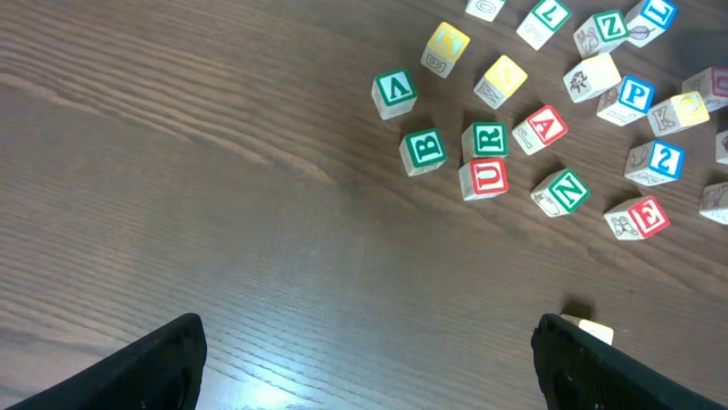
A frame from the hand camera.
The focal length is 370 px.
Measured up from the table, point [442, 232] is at 0 inches.
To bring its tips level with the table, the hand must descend 9 inches.
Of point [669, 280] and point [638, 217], point [669, 280] is lower.
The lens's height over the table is 13 inches.
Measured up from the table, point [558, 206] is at 1 inch.
